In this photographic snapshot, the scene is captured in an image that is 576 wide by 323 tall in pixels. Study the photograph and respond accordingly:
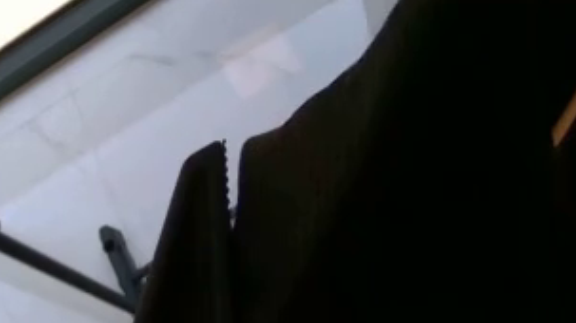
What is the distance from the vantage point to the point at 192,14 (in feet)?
4.75

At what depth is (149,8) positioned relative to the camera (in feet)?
4.89

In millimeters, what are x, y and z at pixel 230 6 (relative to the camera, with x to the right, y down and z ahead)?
(-136, -352, 1432)

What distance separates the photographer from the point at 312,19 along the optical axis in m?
1.36

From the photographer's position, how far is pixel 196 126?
1.31m

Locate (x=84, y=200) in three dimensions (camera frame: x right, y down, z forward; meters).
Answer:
(-0.442, 0.085, 1.297)

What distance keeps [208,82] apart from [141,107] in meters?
0.16

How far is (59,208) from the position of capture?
1303 mm

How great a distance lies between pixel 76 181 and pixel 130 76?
276 mm

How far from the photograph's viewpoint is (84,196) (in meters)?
1.30

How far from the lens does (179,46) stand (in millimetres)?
1416

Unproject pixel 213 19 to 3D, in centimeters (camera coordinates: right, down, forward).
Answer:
(-17.5, -32.3, 142.8)

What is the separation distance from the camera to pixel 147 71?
141.0 cm

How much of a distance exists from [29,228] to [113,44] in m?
0.49

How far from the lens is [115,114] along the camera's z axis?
4.514 ft
